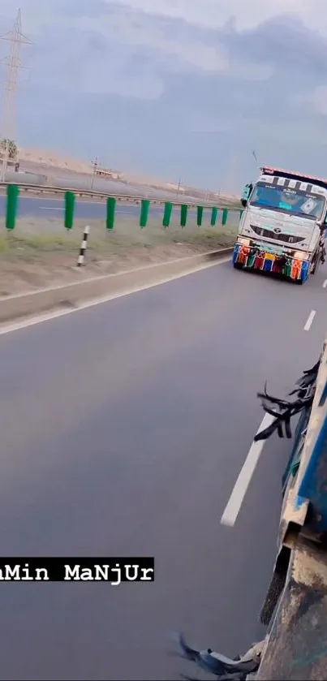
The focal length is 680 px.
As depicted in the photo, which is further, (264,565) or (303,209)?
(303,209)

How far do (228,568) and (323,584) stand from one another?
135cm

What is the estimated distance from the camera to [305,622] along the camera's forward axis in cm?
304

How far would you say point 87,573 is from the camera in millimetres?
4188

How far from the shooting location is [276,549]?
4707mm

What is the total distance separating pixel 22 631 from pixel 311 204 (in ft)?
58.6

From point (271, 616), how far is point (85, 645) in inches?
39.0

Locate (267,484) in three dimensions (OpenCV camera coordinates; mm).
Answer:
(880, 1223, 5797)

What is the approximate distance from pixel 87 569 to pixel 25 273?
30.3 ft

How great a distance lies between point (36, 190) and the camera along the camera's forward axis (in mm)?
28266

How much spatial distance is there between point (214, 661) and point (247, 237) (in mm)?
16613

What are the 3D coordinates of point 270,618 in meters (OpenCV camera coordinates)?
(0.57, 1.49, 3.66)

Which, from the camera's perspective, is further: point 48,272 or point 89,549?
point 48,272

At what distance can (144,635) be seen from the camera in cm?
365

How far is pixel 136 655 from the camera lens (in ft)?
11.5

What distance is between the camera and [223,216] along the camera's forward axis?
35.7 metres

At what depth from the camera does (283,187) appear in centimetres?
2002

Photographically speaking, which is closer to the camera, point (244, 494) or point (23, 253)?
point (244, 494)

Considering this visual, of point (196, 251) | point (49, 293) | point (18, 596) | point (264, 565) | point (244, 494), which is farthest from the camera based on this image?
point (196, 251)

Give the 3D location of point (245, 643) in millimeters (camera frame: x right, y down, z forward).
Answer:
(445, 1643, 3715)

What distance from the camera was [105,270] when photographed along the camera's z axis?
14984mm

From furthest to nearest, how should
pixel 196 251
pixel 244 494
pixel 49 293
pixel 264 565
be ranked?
1. pixel 196 251
2. pixel 49 293
3. pixel 244 494
4. pixel 264 565

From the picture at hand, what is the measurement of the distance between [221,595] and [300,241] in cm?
1575
